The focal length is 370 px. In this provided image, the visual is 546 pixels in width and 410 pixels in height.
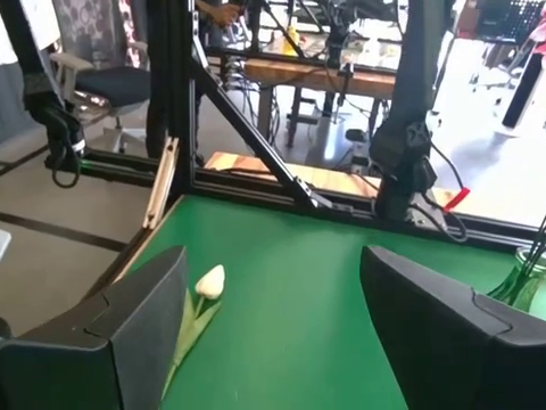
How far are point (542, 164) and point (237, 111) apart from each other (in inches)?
129.37

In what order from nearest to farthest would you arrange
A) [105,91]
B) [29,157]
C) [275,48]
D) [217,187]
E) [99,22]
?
[217,187] → [275,48] → [105,91] → [29,157] → [99,22]

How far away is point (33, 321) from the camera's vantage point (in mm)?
1301

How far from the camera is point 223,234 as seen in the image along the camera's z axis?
56.6 centimetres

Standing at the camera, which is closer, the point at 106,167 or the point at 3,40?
the point at 106,167

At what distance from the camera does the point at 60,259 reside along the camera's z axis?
1587 mm

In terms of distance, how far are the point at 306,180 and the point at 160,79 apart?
324 mm

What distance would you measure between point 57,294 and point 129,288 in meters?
1.620

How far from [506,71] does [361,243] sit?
413.0 cm

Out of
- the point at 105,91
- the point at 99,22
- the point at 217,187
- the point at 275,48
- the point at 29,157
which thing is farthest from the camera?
the point at 99,22

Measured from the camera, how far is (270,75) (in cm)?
155.6

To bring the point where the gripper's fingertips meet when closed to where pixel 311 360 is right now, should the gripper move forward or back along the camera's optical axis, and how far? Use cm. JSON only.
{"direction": "forward", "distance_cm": 28.8}

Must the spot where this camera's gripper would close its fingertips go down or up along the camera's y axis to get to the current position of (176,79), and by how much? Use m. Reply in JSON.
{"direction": "up", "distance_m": 0.205}

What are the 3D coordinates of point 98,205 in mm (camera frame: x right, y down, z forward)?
(-947, 3, 1946)

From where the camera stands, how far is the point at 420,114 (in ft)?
1.707

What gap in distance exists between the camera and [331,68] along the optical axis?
5.009 ft

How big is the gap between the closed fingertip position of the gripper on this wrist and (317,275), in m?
0.414

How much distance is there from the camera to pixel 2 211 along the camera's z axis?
1.821 metres

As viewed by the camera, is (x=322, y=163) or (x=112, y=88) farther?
(x=322, y=163)

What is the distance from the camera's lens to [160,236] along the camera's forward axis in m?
0.545

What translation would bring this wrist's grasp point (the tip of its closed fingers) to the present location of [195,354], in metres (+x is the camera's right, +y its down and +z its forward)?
(-0.086, 0.141, 0.277)

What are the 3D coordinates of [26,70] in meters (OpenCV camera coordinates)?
(-0.412, -0.226, 0.586)

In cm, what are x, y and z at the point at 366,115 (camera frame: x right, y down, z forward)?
(69.9, -67.0, 281.1)

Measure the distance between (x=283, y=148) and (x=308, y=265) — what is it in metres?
2.046

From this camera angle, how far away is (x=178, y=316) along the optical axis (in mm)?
91

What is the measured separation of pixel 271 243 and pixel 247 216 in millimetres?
75

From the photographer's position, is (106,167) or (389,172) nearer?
(389,172)
